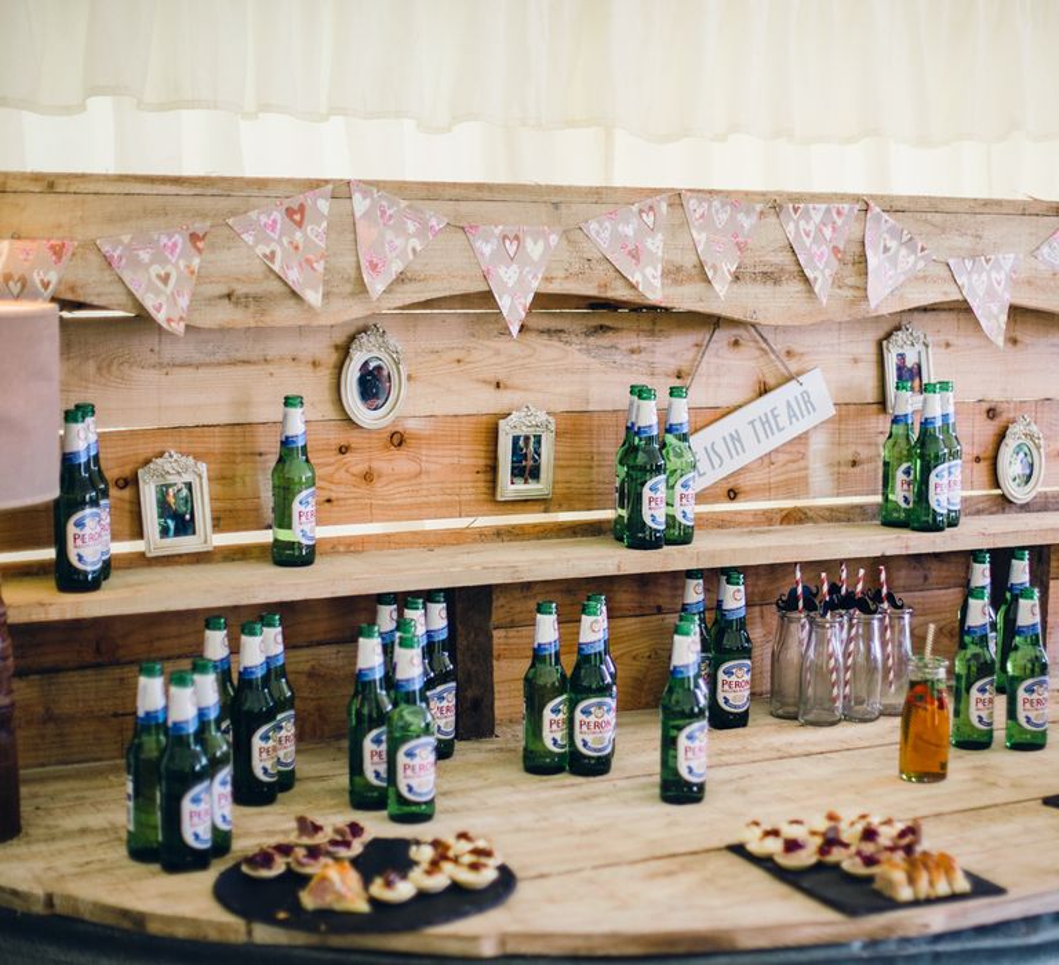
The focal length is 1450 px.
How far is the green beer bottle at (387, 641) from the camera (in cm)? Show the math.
Edges: (387, 593), (387, 692)
True size: about 16.4 cm
Size in the image = 692 - 593 = 99 px
Depth = focal length * true size / size in the image = 1450 * 16.4 / 99 = 240.2 cm
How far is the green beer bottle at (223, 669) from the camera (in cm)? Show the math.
Edges: (215, 615), (229, 743)
True size: about 19.5 cm
Size in the image = sqrt((229 - 215)^2 + (743 - 615)^2) = 129 px
Depth = focal length * true size / size in the image = 1450 * 19.5 / 129 = 219.2 cm
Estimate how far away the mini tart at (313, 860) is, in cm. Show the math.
Edges: (290, 861), (331, 860)
True size: about 5.6 cm
Size in the image = sqrt((331 - 290)^2 + (861 - 860)^2) = 41 px
Depth = focal length * true size / size in the image = 1450 * 5.6 / 41 = 198.0 cm
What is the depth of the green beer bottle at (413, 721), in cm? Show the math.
Edges: (411, 619), (411, 824)
True size: about 30.9 cm
Size in the image = 824 - 619 = 205 px
Depth = focal length * true size / size in the image = 1450 * 30.9 / 205 = 218.6 cm
